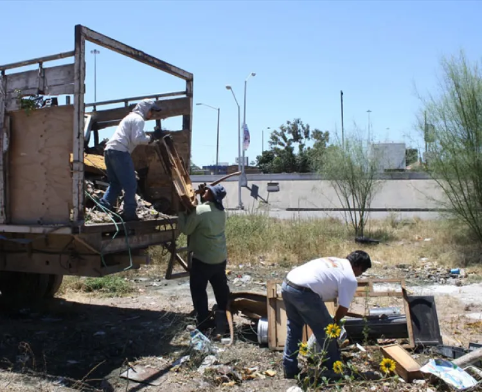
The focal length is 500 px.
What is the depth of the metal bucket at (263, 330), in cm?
525.8
